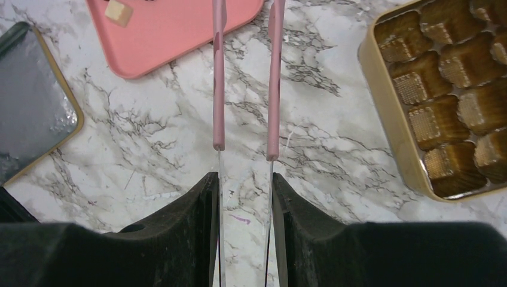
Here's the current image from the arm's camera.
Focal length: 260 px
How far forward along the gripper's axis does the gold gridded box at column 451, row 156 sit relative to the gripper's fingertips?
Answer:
7.5 cm
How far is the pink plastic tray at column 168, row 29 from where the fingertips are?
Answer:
27.1 cm
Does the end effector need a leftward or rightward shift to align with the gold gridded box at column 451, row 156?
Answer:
right
